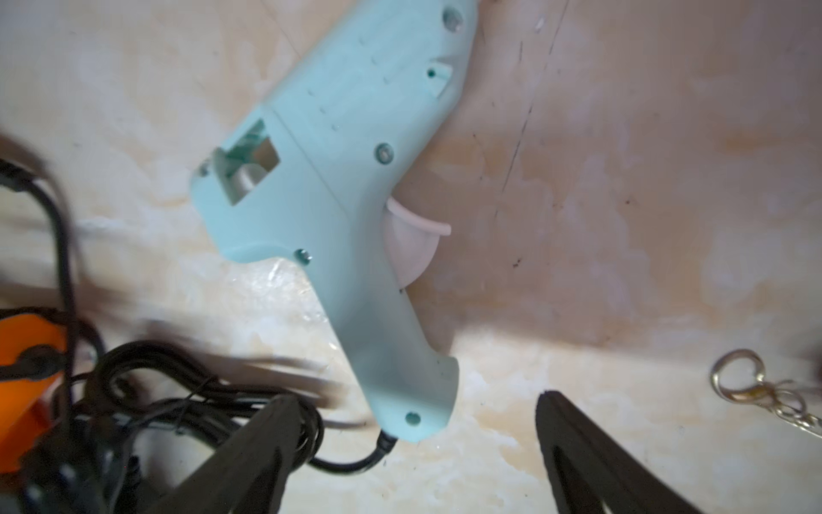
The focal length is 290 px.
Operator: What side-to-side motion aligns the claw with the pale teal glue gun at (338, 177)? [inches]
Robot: left: 0.8
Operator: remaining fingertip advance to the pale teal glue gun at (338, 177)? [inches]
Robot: 0.7
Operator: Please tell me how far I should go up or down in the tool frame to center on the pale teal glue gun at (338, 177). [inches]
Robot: up: 2.7
